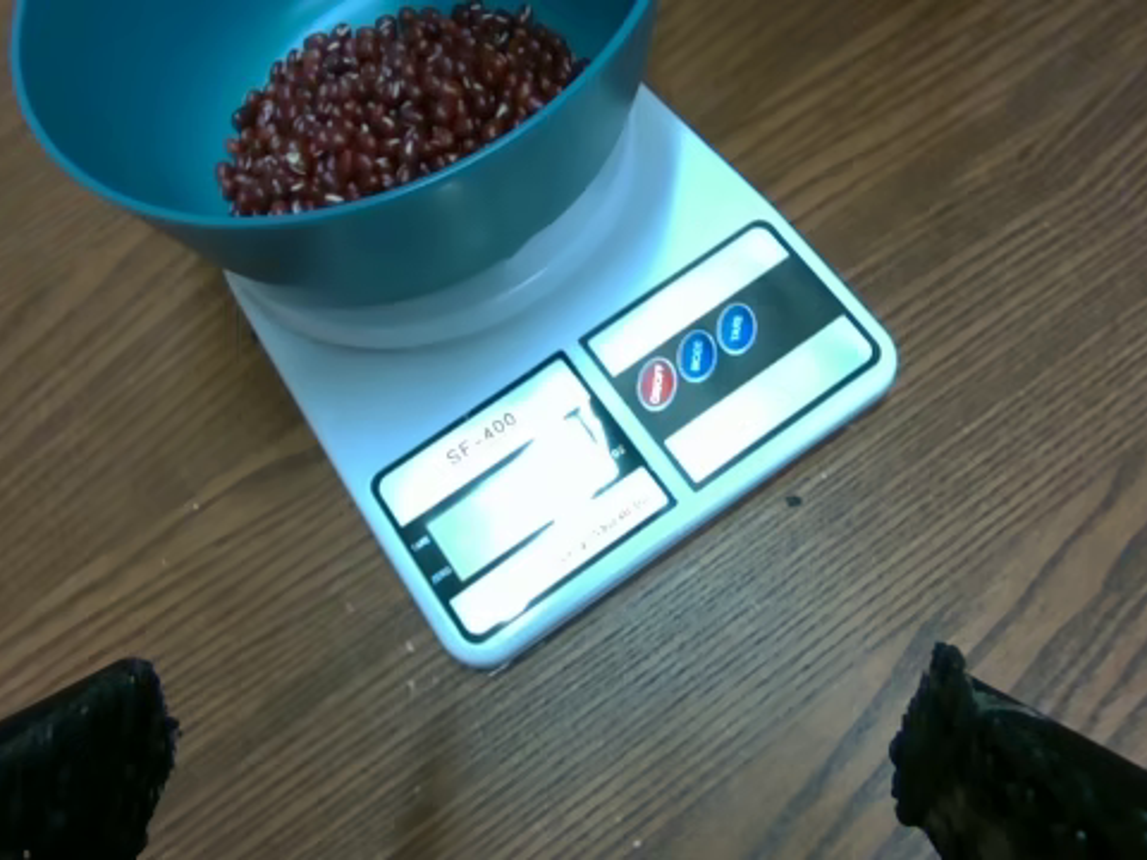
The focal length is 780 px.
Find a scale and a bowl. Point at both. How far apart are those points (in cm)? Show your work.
Scale: pixel (555, 407), depth ≈ 22.3 cm
Bowl: pixel (135, 72), depth ≈ 22.6 cm
Offset in the image plane ≈ 15.8 cm
Depth offset = 22.6 - 22.3 = 0.3 cm
Total distance = √(offset in the image plane² + depth offset²) = √(15.8² + 0.3²) = 15.8 cm
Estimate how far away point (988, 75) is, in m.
0.269
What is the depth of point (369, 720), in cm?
21.8
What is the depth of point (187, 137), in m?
0.240
